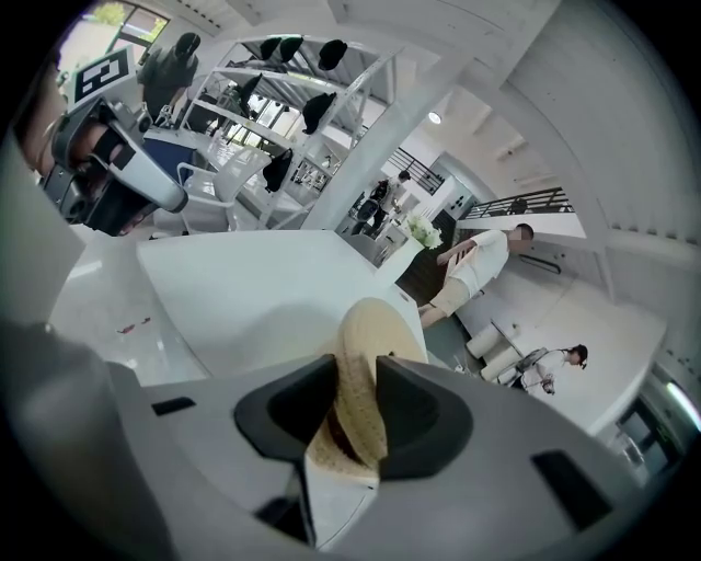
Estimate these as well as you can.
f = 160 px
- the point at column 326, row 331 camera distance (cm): 29
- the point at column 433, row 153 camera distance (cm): 502
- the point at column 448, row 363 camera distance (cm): 182
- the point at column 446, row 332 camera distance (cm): 276
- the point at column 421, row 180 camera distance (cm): 556
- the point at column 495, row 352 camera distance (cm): 238
